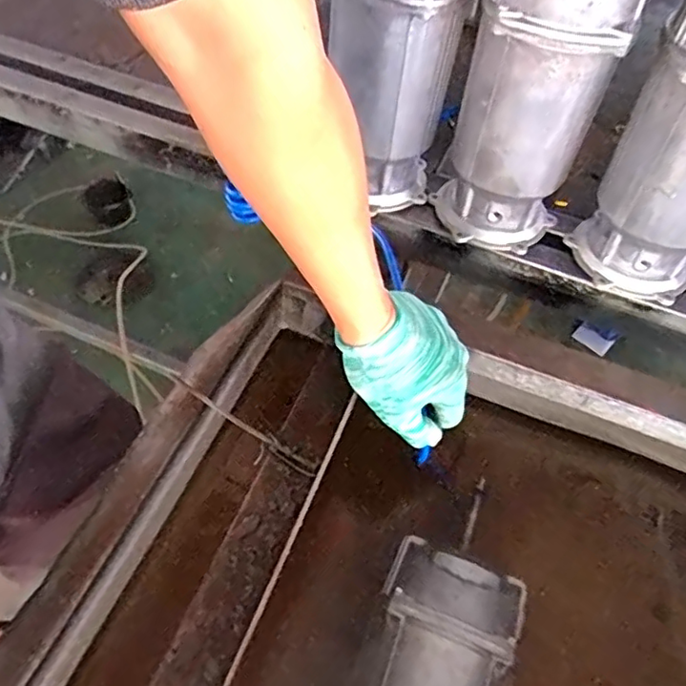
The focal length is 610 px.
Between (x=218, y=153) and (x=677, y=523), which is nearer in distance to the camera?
(x=218, y=153)

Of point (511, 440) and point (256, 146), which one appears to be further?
point (511, 440)

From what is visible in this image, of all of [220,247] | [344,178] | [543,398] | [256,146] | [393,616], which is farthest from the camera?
[220,247]

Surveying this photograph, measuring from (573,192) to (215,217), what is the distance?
48.20 inches

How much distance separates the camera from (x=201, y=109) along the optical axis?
1.079ft

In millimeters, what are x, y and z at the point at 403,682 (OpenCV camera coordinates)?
(48, 269, 496)

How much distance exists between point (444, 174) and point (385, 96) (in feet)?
0.569

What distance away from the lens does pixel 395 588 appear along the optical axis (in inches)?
21.03

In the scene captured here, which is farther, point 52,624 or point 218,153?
point 52,624

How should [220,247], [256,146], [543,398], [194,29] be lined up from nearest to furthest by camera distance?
1. [194,29]
2. [256,146]
3. [543,398]
4. [220,247]

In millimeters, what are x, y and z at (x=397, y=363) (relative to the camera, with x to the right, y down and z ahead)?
(42, 15, 474)

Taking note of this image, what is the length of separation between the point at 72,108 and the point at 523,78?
56.4 cm

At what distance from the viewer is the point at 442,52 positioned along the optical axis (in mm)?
552

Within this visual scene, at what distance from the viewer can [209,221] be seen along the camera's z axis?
179.3 cm

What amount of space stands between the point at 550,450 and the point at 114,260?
137.1 cm

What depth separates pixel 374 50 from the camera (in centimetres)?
55.7

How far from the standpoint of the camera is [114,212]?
6.152 feet

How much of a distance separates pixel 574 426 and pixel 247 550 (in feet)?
1.145

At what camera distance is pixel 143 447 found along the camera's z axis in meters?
0.498

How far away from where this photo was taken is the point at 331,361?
2.213ft

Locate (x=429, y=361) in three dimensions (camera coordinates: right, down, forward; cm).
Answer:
(6.8, 1.4, 47.7)

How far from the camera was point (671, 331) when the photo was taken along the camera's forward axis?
63.7cm
